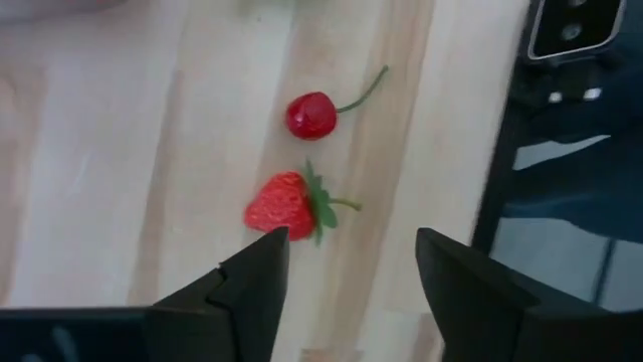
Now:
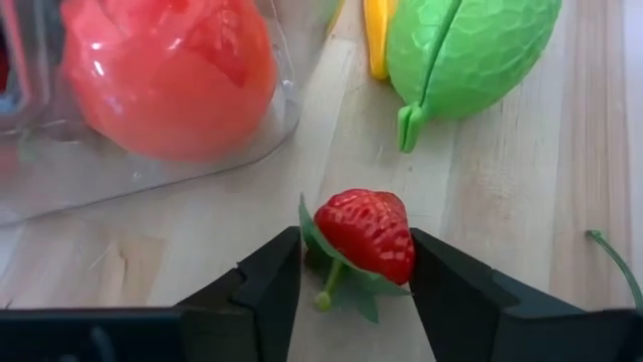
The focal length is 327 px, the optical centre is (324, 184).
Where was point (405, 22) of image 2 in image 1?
out of view
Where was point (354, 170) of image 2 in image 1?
[211, 17]
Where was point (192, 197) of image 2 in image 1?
[67, 30]
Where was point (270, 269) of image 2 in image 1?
on the gripper
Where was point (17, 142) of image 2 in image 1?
out of view
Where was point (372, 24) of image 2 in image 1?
out of view
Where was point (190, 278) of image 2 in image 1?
[78, 97]
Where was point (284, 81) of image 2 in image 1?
out of view
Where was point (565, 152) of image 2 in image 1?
[385, 14]
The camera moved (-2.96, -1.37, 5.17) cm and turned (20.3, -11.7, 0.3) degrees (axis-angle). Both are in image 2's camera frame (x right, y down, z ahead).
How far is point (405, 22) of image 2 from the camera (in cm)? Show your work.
Same point in image 1: out of view, so can't triangulate
Depth ~ 10.1 cm
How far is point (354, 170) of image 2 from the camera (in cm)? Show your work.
Same point in image 1: (211, 17)
Lens distortion: small
Corrected for the turn = (211, 17) rotated by (-20.3, 11.7, -0.3) degrees = (289, 150)
Disparity in x = 289 - 354 = -65 px
Pixels from centre = 289 - 324 = -35 px
Depth = (focal length * move right - pixels from centre * move ahead) / disparity = (327 * (-2.96) - (-35) * 5.17) / (-65) = (-967.92 - (-180.95)) / (-65) = -786.97 / (-65) = 12.1 cm
